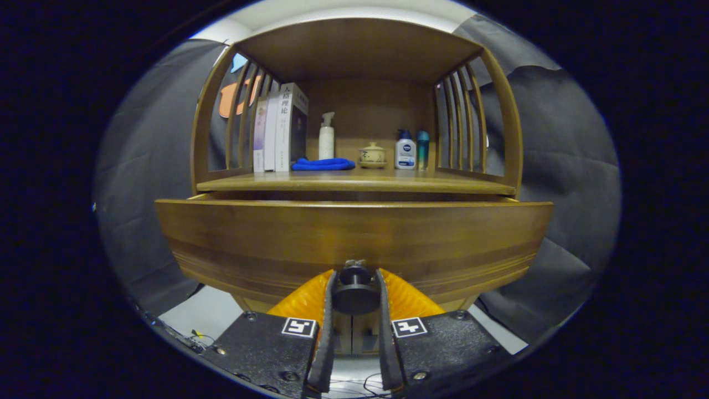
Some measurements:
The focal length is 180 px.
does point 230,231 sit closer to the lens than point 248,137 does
yes
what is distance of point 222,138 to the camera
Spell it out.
sixty-seven centimetres
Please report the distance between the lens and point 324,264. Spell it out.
fourteen centimetres
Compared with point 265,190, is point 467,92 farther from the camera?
yes
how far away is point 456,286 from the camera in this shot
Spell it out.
fifteen centimetres
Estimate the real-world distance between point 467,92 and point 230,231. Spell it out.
fifty-four centimetres
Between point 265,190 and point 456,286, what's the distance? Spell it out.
twenty-six centimetres
